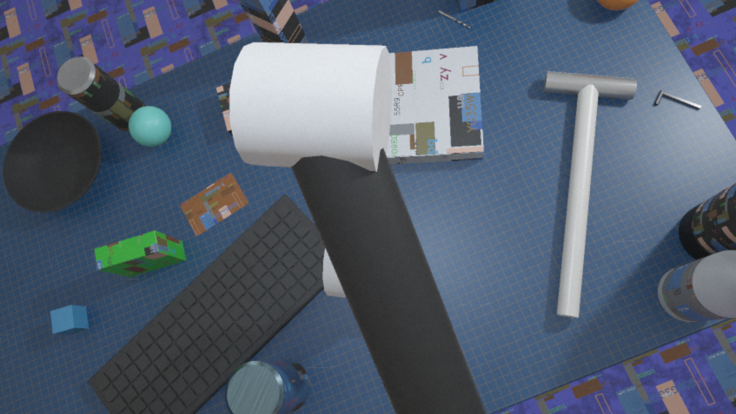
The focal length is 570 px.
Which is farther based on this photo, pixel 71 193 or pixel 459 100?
pixel 71 193

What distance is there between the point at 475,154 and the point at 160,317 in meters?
0.466

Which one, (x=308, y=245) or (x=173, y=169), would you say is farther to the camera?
(x=173, y=169)

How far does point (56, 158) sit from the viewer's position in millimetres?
842

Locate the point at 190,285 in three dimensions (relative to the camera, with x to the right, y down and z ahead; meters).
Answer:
(-0.236, 0.105, 0.754)

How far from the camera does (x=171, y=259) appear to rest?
0.752 m

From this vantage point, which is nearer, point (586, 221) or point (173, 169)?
point (586, 221)

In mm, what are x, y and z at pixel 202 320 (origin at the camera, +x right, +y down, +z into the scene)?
(-214, 148, 737)

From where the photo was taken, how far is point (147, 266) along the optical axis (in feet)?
2.470

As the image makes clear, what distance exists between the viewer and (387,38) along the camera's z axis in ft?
2.676

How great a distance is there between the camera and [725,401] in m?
1.438

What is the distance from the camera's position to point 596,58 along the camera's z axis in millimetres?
764

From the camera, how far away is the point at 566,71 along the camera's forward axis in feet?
2.511

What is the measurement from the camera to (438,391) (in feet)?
1.143

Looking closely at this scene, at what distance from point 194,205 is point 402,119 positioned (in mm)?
314

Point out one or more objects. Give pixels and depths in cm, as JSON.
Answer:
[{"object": "card", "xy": [214, 204], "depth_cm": 79.2}, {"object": "keyboard", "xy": [215, 322], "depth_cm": 73.7}, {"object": "hammer", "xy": [581, 171], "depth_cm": 70.5}, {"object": "box", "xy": [140, 254], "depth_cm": 70.7}]

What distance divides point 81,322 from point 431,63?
23.07 inches

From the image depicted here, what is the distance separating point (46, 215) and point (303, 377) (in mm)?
458
